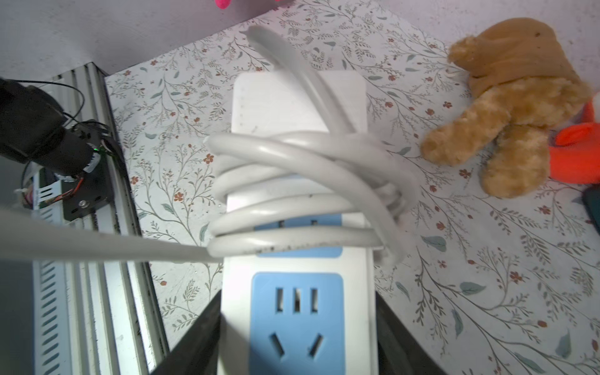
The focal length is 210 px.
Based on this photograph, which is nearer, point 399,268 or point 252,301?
point 252,301

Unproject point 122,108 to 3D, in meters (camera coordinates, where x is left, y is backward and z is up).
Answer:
(0.375, -0.448, 0.149)

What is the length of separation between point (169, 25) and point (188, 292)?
625mm

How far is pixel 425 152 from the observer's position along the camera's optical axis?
34.0 centimetres

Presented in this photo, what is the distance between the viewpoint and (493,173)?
30.4cm

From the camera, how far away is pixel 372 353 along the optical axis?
7.1 centimetres

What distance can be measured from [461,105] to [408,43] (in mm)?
202

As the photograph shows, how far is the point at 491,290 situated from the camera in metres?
0.264

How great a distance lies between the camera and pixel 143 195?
35.1cm

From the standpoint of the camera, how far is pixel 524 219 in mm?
300

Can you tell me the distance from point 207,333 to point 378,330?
0.063 metres

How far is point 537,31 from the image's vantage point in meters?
0.330

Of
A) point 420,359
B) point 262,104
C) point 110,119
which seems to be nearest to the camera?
point 420,359

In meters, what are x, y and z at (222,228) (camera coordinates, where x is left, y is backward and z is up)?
(0.028, -0.078, -0.016)

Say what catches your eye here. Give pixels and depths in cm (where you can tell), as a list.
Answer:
- power strip (297,308): 7.5 cm
- cord (292,172)

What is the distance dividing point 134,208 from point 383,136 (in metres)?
0.446

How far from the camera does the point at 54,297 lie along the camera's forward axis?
286mm

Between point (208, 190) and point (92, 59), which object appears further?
point (92, 59)
